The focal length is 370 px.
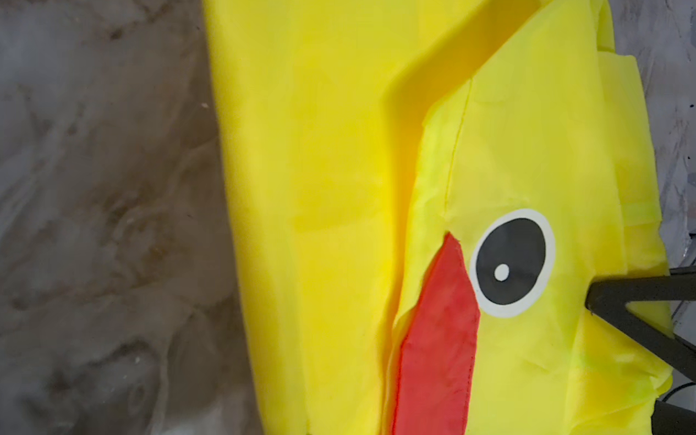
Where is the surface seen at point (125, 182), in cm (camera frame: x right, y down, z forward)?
(-6.1, -0.9, 9.5)

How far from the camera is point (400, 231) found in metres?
0.137

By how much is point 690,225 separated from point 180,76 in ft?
1.975

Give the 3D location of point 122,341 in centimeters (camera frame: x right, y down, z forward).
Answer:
(-6.3, 3.3, 9.4)

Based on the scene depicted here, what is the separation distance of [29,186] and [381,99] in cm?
10.4

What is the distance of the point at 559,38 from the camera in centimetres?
18.5

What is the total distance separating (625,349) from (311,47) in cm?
21.2

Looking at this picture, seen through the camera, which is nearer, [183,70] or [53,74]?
[53,74]

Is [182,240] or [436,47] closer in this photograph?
[182,240]

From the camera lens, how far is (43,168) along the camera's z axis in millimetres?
83

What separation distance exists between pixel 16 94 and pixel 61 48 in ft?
0.049

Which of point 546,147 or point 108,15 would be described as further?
point 546,147

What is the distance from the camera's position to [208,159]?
10.9 cm

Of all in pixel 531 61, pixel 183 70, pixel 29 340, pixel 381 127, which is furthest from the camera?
pixel 531 61

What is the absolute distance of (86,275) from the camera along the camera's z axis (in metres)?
0.088

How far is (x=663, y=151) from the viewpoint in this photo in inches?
15.42

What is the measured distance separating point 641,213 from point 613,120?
5.1 cm

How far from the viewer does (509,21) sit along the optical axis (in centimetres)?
16.9

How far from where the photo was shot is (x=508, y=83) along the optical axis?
0.164 meters

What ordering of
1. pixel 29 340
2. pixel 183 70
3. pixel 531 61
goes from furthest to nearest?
pixel 531 61 → pixel 183 70 → pixel 29 340

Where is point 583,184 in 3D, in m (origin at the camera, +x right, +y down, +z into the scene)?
(0.113, -0.014, 0.202)

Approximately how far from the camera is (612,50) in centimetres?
23.7

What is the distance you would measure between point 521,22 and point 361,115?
3.61 inches
